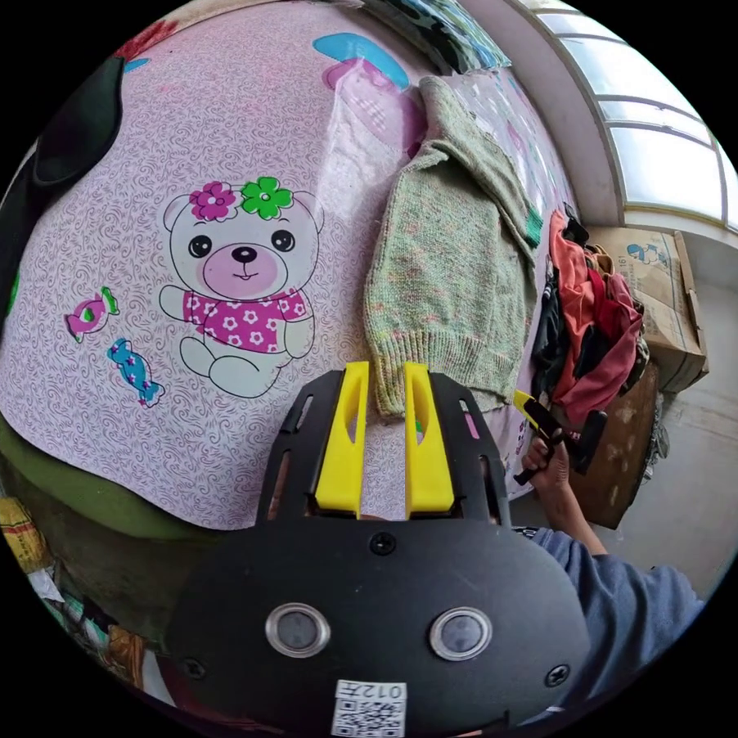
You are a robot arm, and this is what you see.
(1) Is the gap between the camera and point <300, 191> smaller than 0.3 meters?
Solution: Yep.
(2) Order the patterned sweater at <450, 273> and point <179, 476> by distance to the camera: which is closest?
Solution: Point <179, 476>.
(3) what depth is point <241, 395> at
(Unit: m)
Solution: 0.15 meters.
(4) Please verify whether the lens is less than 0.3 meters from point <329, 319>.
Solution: Yep.
